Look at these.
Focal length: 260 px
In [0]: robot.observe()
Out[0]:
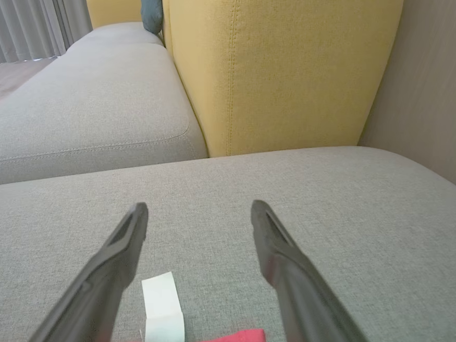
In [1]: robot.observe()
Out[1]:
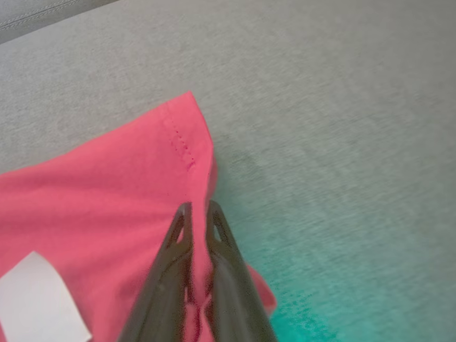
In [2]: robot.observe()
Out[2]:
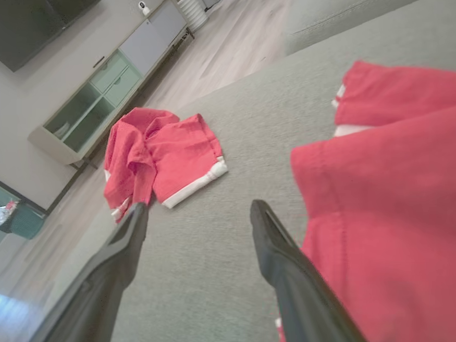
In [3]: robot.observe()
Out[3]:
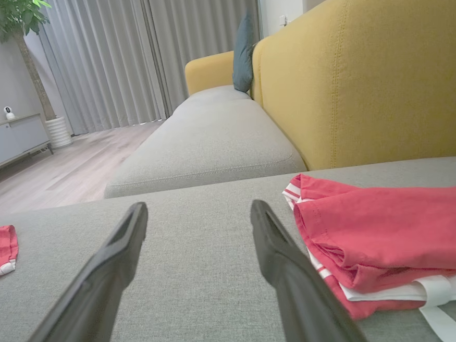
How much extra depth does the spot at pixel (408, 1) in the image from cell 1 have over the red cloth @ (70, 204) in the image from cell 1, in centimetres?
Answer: 11.2 cm
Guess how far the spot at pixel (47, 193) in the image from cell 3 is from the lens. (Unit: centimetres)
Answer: 165.6 cm
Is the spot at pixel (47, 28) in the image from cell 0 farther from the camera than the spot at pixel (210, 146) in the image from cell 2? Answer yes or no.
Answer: yes
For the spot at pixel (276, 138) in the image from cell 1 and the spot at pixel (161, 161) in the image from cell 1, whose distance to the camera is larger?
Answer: the spot at pixel (276, 138) in the image from cell 1
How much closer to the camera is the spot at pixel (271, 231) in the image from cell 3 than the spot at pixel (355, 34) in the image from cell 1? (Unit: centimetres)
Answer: 10.1 cm
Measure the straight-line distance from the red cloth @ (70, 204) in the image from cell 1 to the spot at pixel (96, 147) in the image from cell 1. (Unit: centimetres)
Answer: 3.0 cm
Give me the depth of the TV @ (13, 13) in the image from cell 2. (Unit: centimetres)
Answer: 179.7 cm
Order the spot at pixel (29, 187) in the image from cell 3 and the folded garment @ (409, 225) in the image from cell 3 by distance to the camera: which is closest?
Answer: the folded garment @ (409, 225) in the image from cell 3
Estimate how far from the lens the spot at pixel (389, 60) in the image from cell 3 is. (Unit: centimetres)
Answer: 50.9 cm
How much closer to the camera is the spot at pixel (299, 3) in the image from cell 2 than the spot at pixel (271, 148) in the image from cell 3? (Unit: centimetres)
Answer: 14.8 cm
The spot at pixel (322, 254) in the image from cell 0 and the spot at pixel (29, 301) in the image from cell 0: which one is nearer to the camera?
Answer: the spot at pixel (29, 301) in the image from cell 0
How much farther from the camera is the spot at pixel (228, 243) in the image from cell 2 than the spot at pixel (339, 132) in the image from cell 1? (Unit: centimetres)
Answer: 5.1 cm
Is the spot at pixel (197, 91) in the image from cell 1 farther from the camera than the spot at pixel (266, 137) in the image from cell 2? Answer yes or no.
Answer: no
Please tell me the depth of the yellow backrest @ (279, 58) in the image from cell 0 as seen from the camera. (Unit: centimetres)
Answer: 42.2 cm
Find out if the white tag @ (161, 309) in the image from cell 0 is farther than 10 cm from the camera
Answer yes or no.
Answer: yes
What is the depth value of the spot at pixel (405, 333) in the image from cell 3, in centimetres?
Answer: 18.3 cm
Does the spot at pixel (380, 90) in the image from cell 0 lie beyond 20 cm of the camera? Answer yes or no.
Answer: yes
